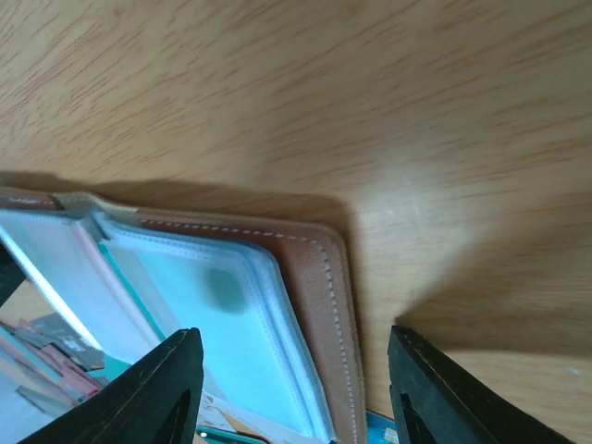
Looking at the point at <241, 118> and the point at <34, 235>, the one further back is the point at <34, 235>.
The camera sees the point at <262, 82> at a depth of 2.6 in.
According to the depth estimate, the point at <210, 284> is 3.8 in from the camera.
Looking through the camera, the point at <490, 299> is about 3.0 in away.
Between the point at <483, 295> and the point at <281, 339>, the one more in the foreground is the point at <483, 295>.
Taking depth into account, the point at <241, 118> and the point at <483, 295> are 2.4 in apart.
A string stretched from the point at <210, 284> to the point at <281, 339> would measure 1.0 in.
